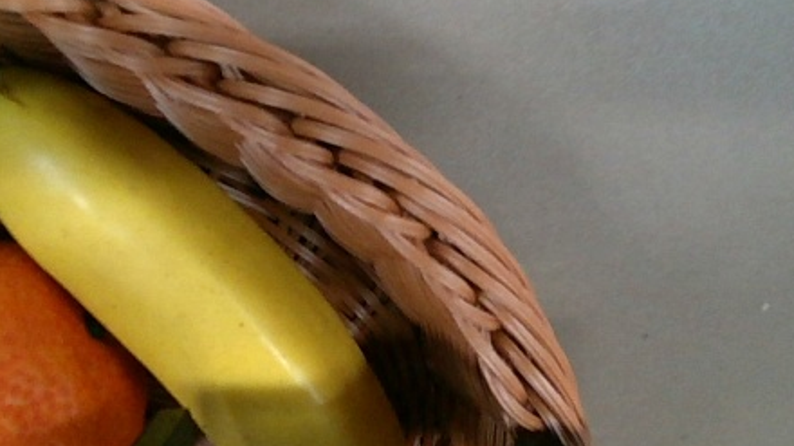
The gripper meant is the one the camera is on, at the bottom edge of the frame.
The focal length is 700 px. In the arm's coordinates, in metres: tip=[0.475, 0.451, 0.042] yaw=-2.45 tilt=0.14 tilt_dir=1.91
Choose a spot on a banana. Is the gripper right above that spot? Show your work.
Banana: at (139, 235)
Where the gripper would land: (360, 430)
Error right in the picture ≈ -0.043 m
Error up in the picture ≈ 0.051 m
Picture right, in the arm's axes = (cos(yaw), sin(yaw)) = (cos(-2.45), sin(-2.45)) = (-0.770, -0.638)
Picture up, in the arm's axes = (-sin(yaw), cos(yaw)) = (0.638, -0.770)
Move = error right * picture right + error up * picture up = -0.043 * (-0.770, -0.638) + 0.051 * (0.638, -0.770) = (0.066, -0.012) m
Target = tip + move = (0.475, 0.451) + (0.066, -0.012) = (0.541, 0.439) m
Distance to move = sqrt(0.066^2 + (-0.012)^2) = 0.067 m
Lined up (within 0.02 m)? 0.067 >= 0.02, so no
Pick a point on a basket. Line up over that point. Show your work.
Basket: at (412, 264)
Where the gripper would land: (360, 430)
Error right in the picture ≈ 0.013 m
Error up in the picture ≈ 0.047 m
Picture right, in the arm's axes = (cos(yaw), sin(yaw)) = (cos(-2.45), sin(-2.45)) = (-0.770, -0.638)
Picture up, in the arm's axes = (-sin(yaw), cos(yaw)) = (0.638, -0.770)
Move = error right * picture right + error up * picture up = 0.013 * (-0.770, -0.638) + 0.047 * (0.638, -0.770) = (0.020, -0.044) m
Target = tip + move = (0.475, 0.451) + (0.020, -0.044) = (0.495, 0.407) m
Distance to move = sqrt(0.020^2 + (-0.044)^2) = 0.048 m
Lined up before moving (within 0.02 m)? 0.048 >= 0.02, so no
